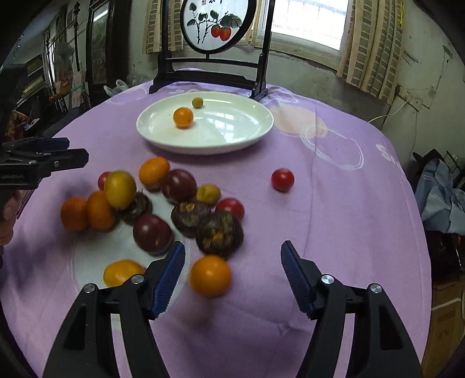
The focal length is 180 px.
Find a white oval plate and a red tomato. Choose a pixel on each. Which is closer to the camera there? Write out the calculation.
White oval plate: at (230, 122), depth: about 33.1 cm
Red tomato: at (231, 205), depth: about 18.2 cm
Depths: 18.2 < 33.1
Closer to the camera: red tomato
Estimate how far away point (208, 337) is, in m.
0.12
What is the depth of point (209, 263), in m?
0.14
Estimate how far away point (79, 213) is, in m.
0.15
